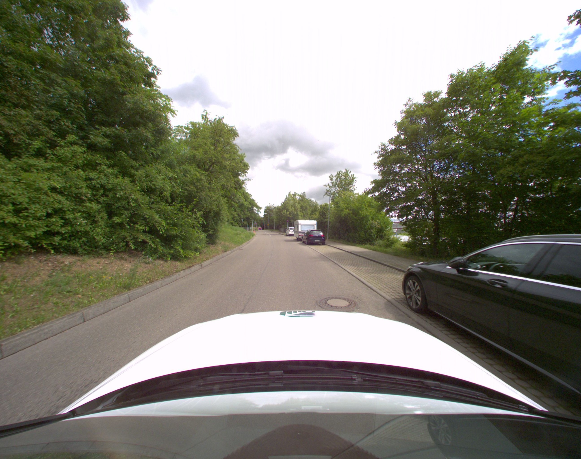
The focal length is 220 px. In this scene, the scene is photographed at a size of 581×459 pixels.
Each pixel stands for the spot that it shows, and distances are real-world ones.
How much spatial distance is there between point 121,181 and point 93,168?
793 mm

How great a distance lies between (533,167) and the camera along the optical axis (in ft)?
20.0

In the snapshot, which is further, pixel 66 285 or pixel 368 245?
pixel 368 245

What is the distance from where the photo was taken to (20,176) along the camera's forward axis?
455 centimetres

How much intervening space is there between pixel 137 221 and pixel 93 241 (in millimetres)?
1315

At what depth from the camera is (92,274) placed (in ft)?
17.0

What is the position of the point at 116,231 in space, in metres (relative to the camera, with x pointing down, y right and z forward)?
(0.10, -5.40, 6.60)

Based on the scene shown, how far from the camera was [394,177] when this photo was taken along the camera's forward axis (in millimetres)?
10531

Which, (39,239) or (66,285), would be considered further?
(39,239)

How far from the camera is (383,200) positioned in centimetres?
1236

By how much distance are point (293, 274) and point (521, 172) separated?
24.5 ft

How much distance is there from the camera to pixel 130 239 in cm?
705

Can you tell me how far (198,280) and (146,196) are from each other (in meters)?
3.38

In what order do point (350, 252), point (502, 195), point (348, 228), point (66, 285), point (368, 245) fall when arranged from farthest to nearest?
point (348, 228)
point (368, 245)
point (350, 252)
point (502, 195)
point (66, 285)

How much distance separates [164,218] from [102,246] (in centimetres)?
202

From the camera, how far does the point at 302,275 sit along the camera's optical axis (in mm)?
7247

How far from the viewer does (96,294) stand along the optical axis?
4.46m

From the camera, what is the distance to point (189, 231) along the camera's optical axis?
344 inches

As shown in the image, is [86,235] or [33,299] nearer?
[33,299]

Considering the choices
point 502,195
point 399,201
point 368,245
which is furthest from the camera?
point 368,245

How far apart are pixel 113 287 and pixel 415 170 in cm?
1176

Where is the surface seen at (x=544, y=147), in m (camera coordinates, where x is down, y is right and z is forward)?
(-2.05, 6.40, 5.58)

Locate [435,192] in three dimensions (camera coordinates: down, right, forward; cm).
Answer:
(-152, 606, 936)
